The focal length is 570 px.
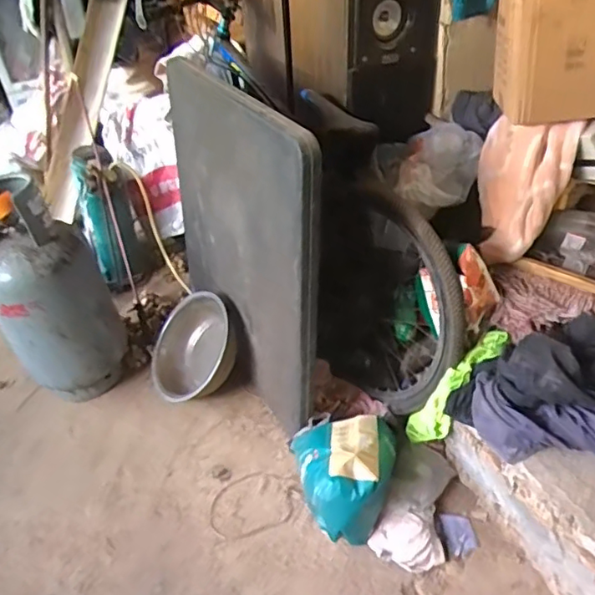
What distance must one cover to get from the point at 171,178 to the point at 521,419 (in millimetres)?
1679

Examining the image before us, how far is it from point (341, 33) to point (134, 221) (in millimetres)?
1267

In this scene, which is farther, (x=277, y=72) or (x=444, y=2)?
(x=277, y=72)

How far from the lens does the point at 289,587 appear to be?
1.28 m

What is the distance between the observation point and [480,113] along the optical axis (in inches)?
60.51

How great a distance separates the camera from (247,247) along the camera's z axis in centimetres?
151.4

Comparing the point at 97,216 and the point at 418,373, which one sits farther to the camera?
the point at 97,216

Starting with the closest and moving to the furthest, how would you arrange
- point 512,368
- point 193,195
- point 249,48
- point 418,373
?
point 512,368
point 418,373
point 193,195
point 249,48

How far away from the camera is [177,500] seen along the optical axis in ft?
4.91

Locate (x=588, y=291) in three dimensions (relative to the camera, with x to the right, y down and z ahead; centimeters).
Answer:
(68.8, -1.5, 135.4)

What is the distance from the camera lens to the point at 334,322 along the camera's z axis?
5.720ft

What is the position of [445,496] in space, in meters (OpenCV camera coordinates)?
(0.354, 0.475, 1.367)

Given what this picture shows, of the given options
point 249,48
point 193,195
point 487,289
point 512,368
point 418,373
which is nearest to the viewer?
point 512,368

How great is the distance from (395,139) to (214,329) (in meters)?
0.82

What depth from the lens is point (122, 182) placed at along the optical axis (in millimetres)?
2258

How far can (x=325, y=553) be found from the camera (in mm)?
1316

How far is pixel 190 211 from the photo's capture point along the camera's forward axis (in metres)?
1.94

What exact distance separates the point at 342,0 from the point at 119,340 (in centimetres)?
119.1

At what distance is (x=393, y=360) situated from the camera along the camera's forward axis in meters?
1.57

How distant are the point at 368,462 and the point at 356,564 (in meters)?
0.23

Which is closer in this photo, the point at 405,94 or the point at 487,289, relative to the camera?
the point at 487,289

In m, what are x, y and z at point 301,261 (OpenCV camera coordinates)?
(0.008, -0.076, 1.222)

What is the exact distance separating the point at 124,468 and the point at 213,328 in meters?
0.51
